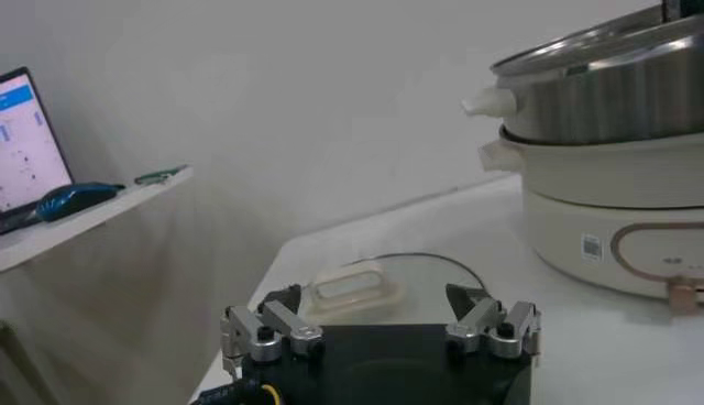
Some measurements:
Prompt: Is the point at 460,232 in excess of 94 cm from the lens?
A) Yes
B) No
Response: B) No

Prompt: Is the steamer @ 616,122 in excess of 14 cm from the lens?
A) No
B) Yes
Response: B) Yes

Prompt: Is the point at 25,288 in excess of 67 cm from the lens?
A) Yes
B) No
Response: A) Yes

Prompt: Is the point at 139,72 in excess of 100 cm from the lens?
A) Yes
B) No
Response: B) No

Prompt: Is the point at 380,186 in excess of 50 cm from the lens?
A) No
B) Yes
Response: B) Yes

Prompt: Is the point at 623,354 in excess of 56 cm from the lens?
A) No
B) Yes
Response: A) No

